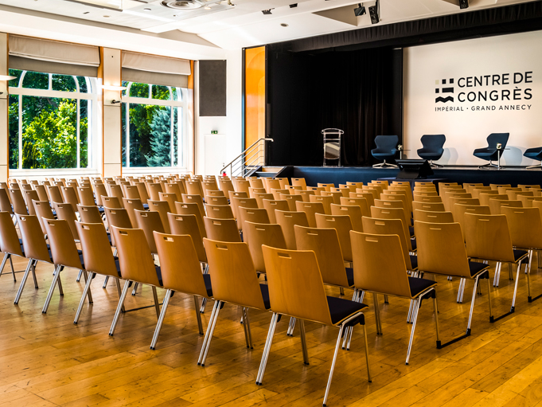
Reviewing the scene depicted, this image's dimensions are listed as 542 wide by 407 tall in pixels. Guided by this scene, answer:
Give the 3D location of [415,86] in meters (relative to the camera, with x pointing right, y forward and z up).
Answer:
(4.20, 16.10, 3.41)

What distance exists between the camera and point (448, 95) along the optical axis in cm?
1546

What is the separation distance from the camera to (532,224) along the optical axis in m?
5.09

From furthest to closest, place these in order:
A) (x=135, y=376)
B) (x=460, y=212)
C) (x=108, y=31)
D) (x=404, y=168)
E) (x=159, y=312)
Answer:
1. (x=108, y=31)
2. (x=404, y=168)
3. (x=460, y=212)
4. (x=159, y=312)
5. (x=135, y=376)

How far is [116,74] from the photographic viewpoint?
1611cm

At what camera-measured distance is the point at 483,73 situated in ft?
48.5

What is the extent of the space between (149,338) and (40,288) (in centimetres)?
207

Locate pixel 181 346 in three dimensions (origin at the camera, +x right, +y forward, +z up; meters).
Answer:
(-0.63, 3.88, -1.00)

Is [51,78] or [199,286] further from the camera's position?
[51,78]

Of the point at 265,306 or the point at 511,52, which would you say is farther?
the point at 511,52

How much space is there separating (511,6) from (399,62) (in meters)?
4.59

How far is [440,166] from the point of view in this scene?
14485 millimetres

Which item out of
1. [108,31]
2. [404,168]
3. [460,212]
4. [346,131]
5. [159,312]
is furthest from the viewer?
[346,131]

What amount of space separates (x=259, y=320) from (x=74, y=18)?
1187 cm

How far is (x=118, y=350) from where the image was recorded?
379 centimetres

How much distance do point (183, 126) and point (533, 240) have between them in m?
14.9

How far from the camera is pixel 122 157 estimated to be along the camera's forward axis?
17.0m

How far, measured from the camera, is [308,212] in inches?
231

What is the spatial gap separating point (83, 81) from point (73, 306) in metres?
12.5

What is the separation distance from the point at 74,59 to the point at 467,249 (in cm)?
1317

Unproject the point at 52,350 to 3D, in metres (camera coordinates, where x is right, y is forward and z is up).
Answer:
(-1.50, 3.78, -1.00)

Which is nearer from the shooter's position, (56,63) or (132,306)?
(132,306)

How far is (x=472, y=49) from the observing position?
14950mm
